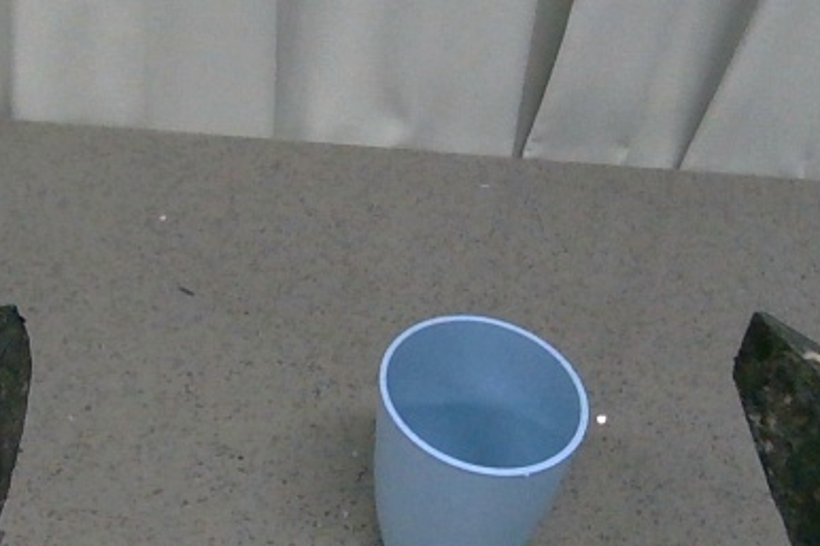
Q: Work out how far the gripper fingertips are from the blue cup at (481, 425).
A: 11.8 in.
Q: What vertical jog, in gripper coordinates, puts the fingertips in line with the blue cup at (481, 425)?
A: 8.4 in down.
